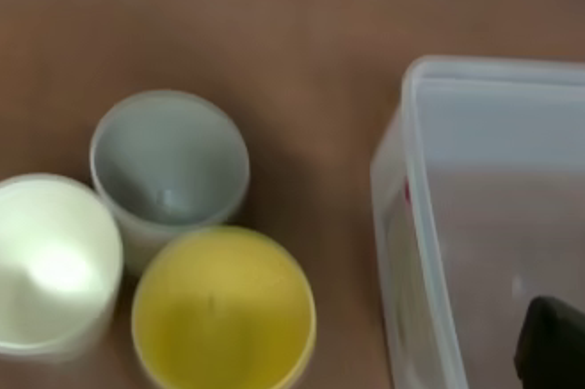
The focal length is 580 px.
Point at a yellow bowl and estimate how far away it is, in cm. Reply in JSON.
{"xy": [221, 302], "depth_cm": 29.5}
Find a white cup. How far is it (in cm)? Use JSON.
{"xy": [32, 247], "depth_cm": 29.7}
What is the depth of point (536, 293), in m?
0.35
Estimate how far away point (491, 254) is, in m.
0.36
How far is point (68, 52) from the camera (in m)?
0.41
